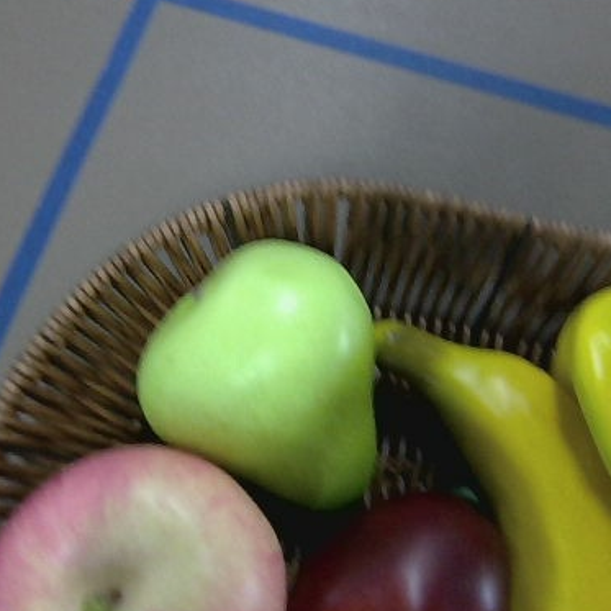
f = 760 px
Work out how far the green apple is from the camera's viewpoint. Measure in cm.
~20.3 cm.

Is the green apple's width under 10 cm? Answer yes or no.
Yes.

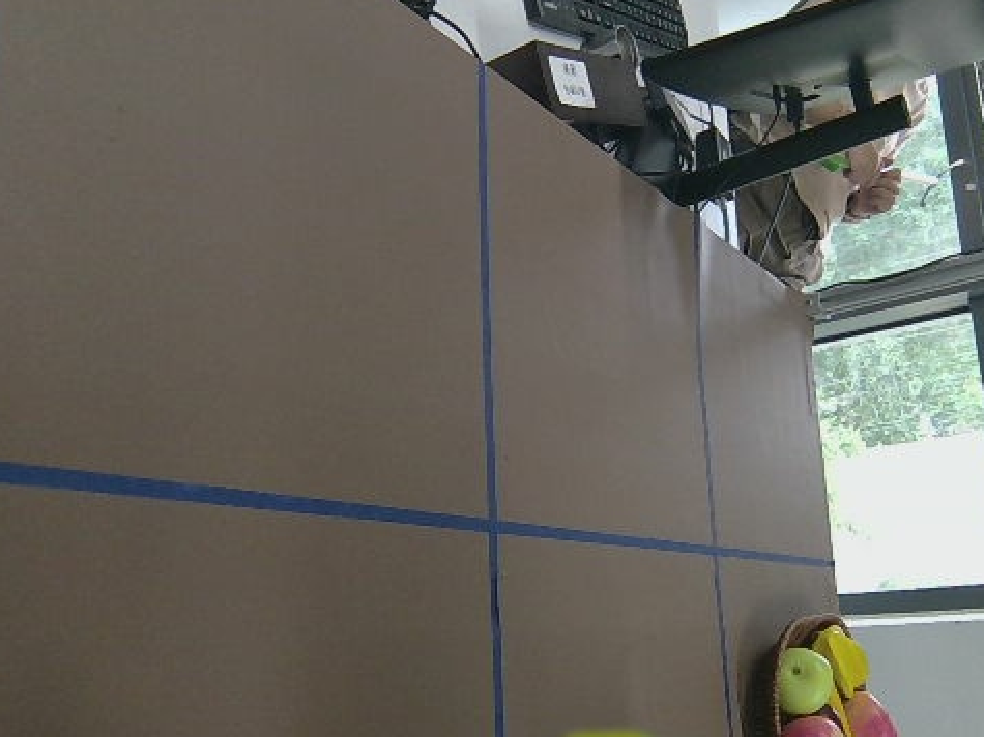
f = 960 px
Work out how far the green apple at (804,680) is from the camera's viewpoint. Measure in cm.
~108.8 cm.

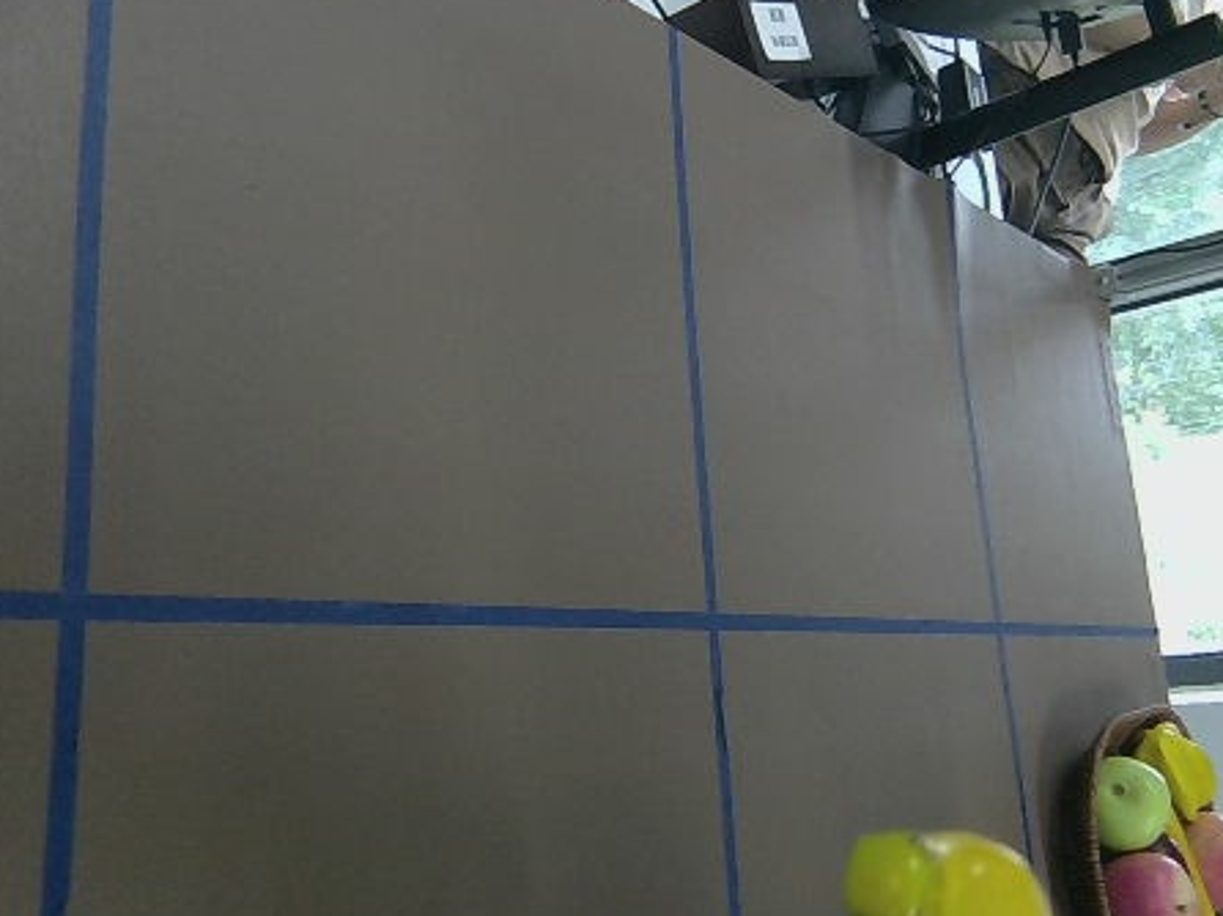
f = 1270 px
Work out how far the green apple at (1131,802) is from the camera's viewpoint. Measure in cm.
~106.0 cm.

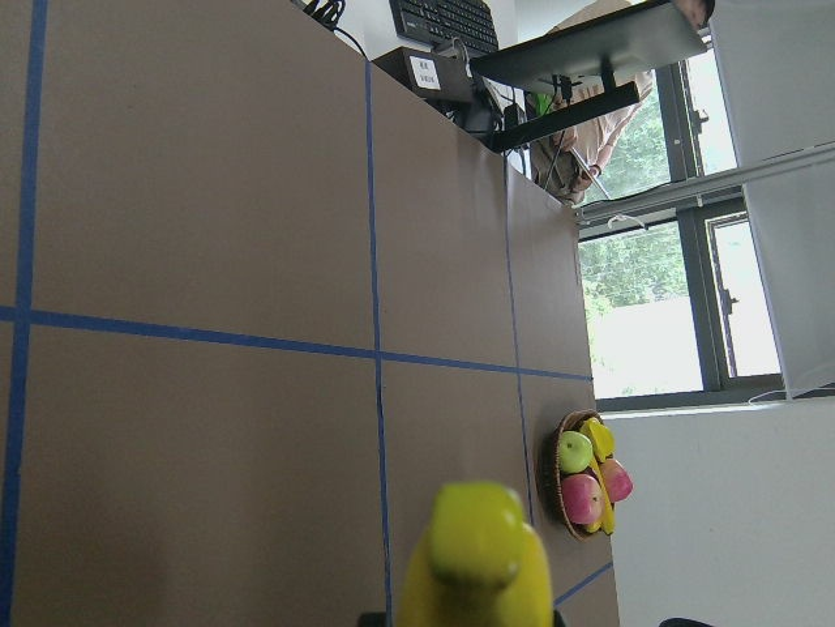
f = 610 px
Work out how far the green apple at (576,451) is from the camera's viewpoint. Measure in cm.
~109.3 cm.

